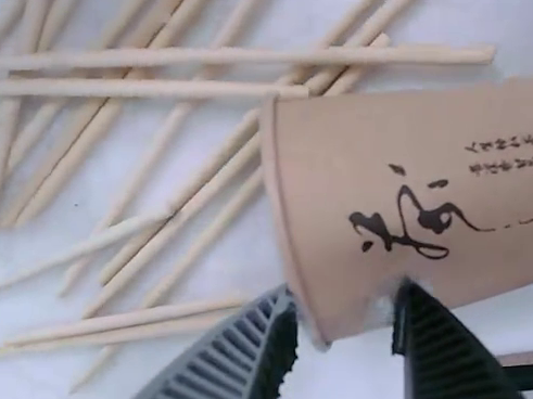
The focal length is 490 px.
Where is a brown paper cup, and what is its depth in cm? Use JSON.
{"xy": [479, 193], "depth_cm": 11.8}
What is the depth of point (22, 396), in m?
0.202
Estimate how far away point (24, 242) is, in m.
0.172
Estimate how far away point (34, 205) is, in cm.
16.6
